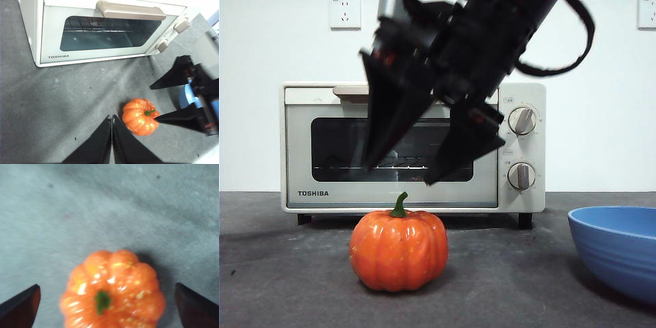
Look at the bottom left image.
Input: the pumpkin at (112, 300) less than 2 inches from the end effector fingertips
Yes or no?
Output: yes
